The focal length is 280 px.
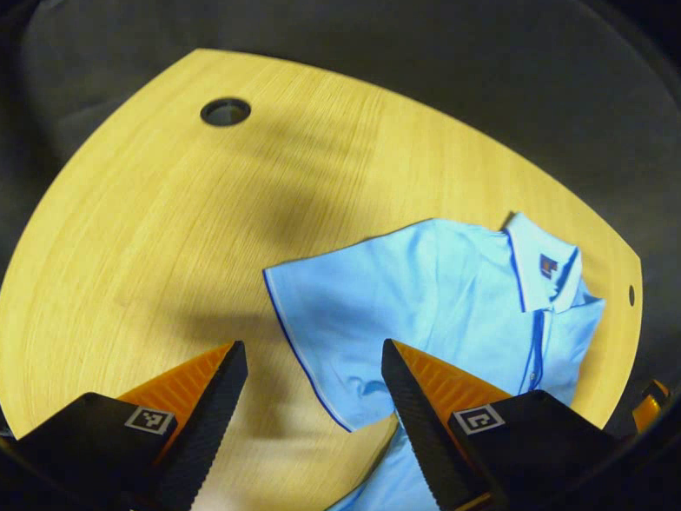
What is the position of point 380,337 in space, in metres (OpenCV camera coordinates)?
(0.033, 0.075, 0.214)

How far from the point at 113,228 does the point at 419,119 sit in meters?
0.391

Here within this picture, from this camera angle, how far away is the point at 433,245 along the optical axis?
0.842 ft

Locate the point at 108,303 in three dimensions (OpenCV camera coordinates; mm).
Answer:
(-186, 49, 164)

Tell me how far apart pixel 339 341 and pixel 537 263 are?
0.259m

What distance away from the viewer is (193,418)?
7.4cm

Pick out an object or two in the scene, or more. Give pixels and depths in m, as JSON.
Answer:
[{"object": "table", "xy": [134, 234], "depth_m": 0.190}]

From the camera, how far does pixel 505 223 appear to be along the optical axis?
0.976 ft

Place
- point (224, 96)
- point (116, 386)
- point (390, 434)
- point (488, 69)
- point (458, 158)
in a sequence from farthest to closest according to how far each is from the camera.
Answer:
1. point (458, 158)
2. point (224, 96)
3. point (488, 69)
4. point (390, 434)
5. point (116, 386)

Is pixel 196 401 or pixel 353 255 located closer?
pixel 196 401

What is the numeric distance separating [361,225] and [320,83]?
0.800ft

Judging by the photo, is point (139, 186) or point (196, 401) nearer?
point (196, 401)

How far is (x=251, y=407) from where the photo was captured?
0.560ft

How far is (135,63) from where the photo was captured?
0.213 m

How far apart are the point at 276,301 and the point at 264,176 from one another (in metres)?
0.130

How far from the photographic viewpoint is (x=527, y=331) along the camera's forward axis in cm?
24.5

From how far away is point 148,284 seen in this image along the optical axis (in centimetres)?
18.1

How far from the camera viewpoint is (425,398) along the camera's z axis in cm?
9.6
